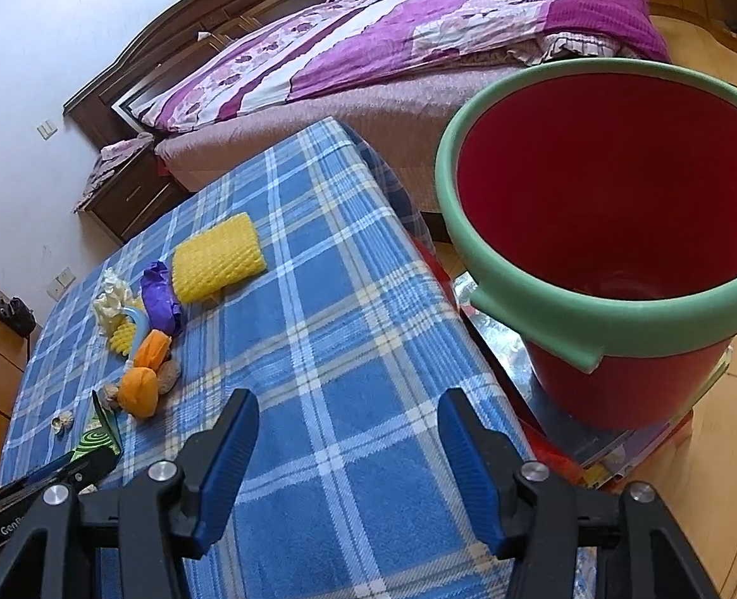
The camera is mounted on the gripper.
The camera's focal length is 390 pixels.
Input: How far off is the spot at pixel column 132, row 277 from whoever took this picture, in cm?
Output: 40.6
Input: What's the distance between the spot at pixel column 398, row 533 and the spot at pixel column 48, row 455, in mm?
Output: 357
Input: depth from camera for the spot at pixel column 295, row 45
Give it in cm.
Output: 150.9
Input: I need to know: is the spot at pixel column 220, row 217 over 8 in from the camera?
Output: Yes
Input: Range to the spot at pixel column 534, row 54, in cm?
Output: 50.7
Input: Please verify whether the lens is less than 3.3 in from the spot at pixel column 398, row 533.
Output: No
